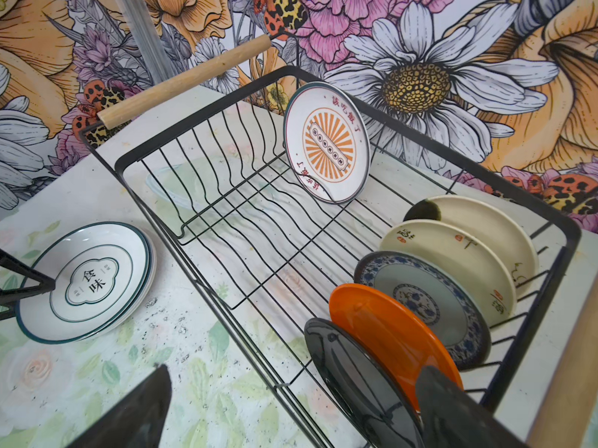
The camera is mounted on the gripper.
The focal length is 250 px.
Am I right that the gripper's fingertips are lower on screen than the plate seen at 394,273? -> yes
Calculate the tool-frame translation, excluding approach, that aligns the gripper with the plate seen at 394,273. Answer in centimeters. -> right: 11.9; down: 7.7
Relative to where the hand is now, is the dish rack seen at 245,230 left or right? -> left
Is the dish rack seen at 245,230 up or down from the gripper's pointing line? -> down
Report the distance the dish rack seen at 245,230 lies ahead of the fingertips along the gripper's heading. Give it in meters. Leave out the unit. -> 0.338
